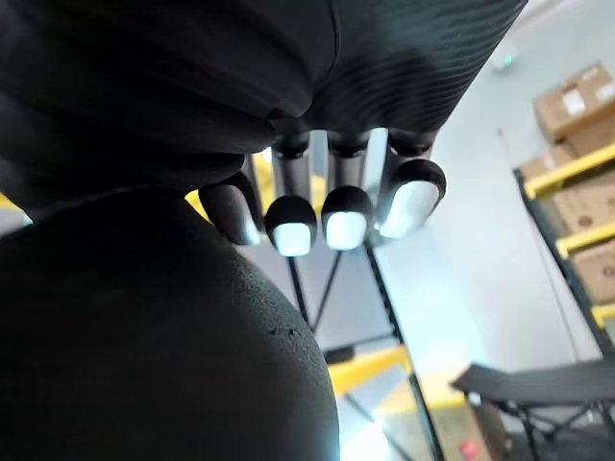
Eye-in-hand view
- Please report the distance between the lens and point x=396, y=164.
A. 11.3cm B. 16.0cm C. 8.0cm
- A. 11.3cm
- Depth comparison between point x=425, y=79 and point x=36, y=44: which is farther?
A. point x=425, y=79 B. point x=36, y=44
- A. point x=425, y=79
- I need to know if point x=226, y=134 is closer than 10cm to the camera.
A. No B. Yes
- B. Yes
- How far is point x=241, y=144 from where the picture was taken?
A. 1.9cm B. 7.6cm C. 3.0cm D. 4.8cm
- B. 7.6cm
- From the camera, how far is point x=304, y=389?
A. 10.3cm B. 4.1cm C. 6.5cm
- C. 6.5cm
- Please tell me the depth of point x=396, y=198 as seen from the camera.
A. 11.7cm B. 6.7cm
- A. 11.7cm
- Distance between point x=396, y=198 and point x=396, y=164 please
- 1.3cm
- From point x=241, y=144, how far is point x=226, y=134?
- 0.8cm
